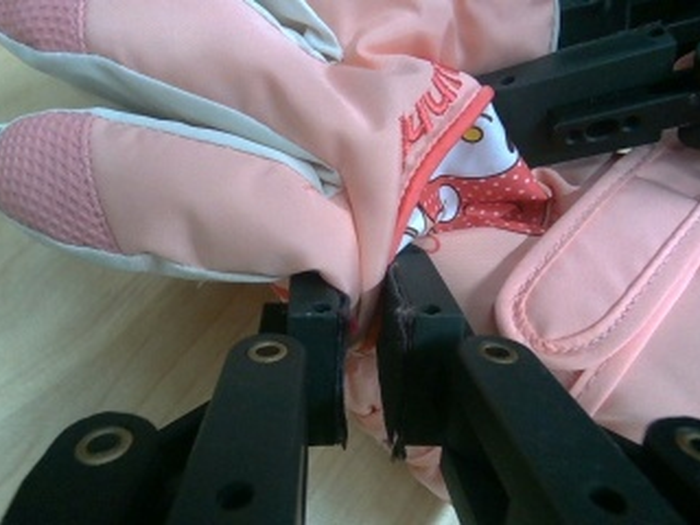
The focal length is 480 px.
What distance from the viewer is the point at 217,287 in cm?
17.5

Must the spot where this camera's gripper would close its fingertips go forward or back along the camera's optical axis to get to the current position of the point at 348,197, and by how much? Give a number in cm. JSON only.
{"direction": "back", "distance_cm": 2.8}

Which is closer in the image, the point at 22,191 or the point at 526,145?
the point at 22,191

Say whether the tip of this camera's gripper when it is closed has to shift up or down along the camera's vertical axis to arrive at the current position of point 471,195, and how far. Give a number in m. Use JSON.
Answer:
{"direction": "up", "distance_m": 0.021}

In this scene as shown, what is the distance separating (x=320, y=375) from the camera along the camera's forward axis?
3.08 inches

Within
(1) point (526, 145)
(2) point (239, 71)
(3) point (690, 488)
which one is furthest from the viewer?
(1) point (526, 145)

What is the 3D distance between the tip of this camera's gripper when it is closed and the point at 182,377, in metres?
0.078

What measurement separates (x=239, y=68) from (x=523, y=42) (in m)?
0.068

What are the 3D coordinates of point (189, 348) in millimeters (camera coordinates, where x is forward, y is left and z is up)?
(162, 56, -30)

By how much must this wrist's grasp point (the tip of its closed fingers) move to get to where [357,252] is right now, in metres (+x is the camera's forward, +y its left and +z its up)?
(-0.024, -0.001, 0.009)

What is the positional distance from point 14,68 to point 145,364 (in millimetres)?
136

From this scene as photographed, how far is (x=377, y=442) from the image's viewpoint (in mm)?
172

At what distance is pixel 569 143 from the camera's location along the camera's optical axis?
0.362ft

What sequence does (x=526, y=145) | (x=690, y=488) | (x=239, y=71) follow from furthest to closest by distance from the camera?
(x=526, y=145) > (x=239, y=71) > (x=690, y=488)

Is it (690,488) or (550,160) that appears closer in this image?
(690,488)

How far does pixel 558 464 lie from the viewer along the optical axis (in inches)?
1.95

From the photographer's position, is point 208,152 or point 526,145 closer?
point 208,152

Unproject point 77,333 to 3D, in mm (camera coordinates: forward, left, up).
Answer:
(150, 91, -24)

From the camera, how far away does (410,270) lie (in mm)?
89

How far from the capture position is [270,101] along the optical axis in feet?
0.251

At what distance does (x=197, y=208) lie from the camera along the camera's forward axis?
0.074m

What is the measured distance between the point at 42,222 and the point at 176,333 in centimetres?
9.8

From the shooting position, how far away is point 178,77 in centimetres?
7.2

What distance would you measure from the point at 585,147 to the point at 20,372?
0.169 metres

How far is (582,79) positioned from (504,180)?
25mm

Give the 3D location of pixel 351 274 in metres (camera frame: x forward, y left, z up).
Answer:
(0.089, 0.000, -0.002)

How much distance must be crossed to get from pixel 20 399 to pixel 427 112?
14.3 cm
